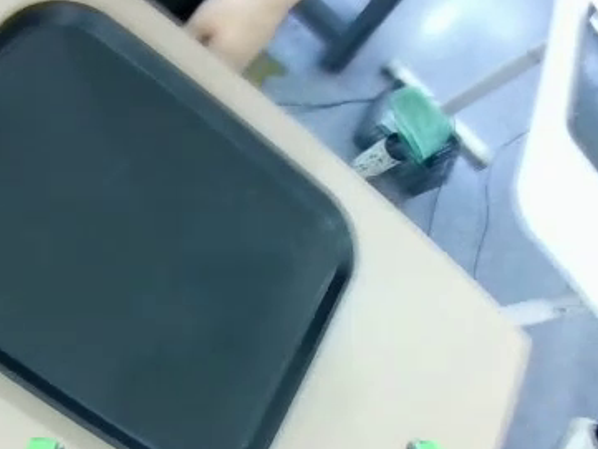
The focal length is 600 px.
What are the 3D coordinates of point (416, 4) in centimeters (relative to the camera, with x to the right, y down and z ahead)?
(45.8, -84.2, 216.0)

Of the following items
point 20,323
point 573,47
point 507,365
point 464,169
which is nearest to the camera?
point 20,323

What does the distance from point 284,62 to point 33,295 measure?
1.452m

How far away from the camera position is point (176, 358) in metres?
0.404

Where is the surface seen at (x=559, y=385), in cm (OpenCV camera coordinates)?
(94.3, 55.1, 195.6)

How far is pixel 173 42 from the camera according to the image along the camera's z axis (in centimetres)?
48.9

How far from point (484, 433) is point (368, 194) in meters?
0.257

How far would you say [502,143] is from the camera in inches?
85.38

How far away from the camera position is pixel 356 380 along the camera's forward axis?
18.96 inches

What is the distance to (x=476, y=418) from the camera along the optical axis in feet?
1.775

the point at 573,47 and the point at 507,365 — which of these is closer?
the point at 507,365

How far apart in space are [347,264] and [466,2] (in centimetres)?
220.7

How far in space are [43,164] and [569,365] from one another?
6.820ft

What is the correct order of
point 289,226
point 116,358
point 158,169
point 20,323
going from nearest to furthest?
point 20,323, point 116,358, point 158,169, point 289,226

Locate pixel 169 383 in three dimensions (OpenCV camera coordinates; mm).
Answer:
(-89, 109, 396)

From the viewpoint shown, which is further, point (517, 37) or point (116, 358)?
point (517, 37)

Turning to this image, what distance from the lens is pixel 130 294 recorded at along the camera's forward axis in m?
0.402

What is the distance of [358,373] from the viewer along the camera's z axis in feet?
1.591

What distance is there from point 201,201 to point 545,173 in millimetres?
491

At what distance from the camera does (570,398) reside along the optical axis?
1.973m

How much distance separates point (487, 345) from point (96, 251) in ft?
1.281

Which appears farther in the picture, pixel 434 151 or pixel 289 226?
pixel 434 151

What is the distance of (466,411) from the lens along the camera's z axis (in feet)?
1.759
